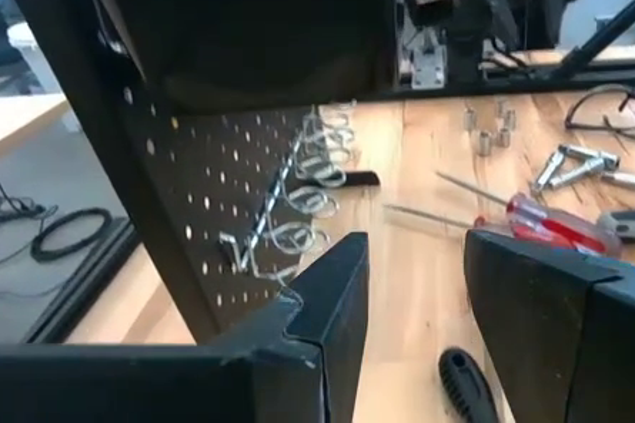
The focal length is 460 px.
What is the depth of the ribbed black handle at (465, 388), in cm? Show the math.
Actual span ≈ 2.6 cm
Endpoints: (449, 397), (484, 379)
Apparent span = √((484 − 449)² + (397 − 379)²) = 39 px
Distance = focal length × actual span / apparent span = 460 × 2.6 / 39 = 30.7 cm
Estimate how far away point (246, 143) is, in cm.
31.8
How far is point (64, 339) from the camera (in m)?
0.404
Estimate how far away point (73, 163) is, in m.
2.891
